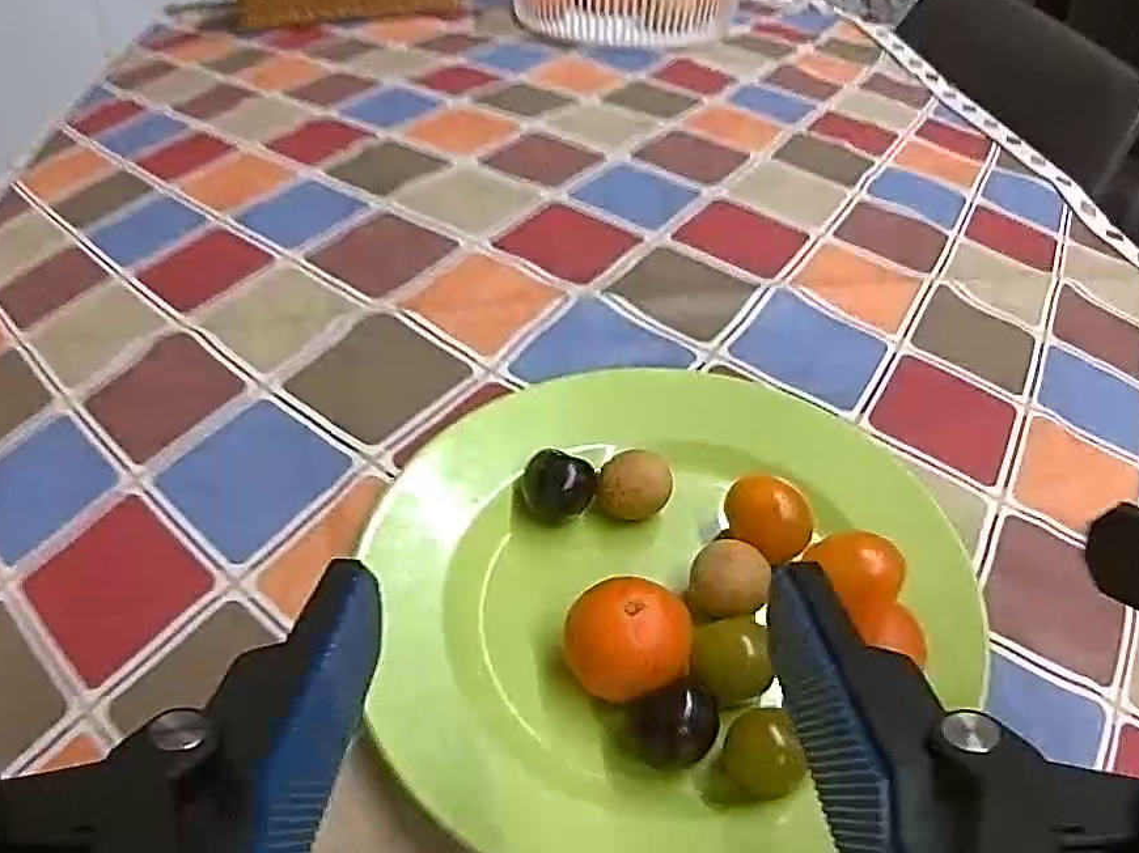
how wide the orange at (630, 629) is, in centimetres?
3.9cm
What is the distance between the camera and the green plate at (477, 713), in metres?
0.228m
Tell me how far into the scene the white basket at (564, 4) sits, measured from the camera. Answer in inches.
28.9in
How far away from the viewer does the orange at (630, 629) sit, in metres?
0.228m
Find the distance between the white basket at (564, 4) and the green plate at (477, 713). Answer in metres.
0.686m
